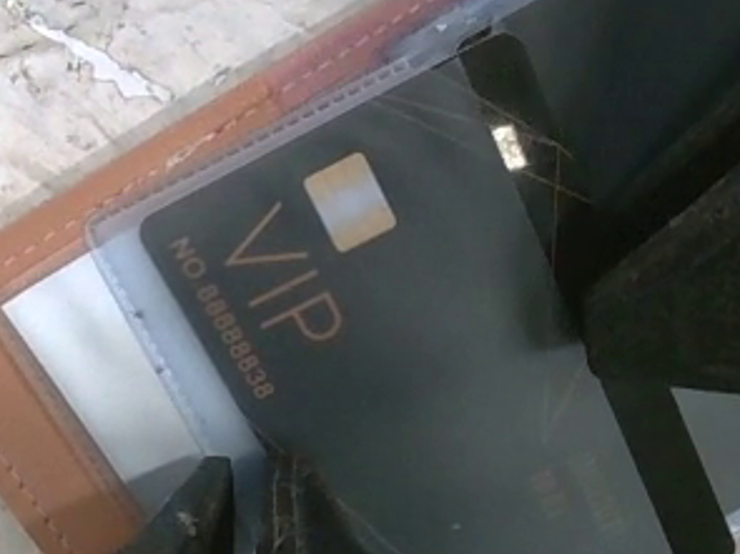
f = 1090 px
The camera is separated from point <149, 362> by 5.7 in.
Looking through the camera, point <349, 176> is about 5.7 in away.
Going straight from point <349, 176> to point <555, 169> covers 1.1 in.
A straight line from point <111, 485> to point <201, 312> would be 1.1 in long.
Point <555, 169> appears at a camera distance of 5.9 in.
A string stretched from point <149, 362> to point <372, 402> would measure 1.2 in.
